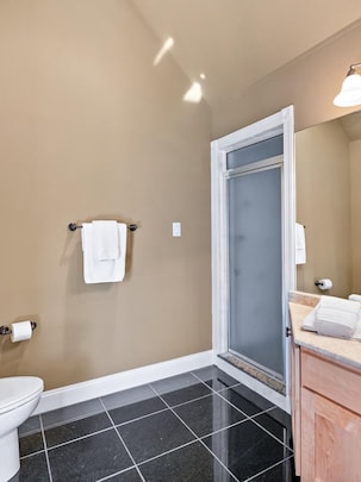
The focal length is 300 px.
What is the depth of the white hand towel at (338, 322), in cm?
135.1
